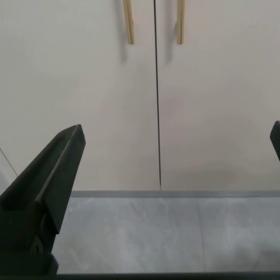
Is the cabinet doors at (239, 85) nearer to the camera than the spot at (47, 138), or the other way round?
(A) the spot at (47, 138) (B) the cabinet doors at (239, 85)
(B) the cabinet doors at (239, 85)
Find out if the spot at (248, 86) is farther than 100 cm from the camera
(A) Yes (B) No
(B) No
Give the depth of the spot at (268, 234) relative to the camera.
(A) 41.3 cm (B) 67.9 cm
(B) 67.9 cm
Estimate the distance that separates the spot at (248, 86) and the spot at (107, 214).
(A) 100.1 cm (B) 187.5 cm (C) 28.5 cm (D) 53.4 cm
(D) 53.4 cm
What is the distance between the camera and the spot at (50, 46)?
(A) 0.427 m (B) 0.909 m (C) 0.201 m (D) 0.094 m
(A) 0.427 m
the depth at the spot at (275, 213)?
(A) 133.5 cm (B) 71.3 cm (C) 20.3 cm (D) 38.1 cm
(B) 71.3 cm
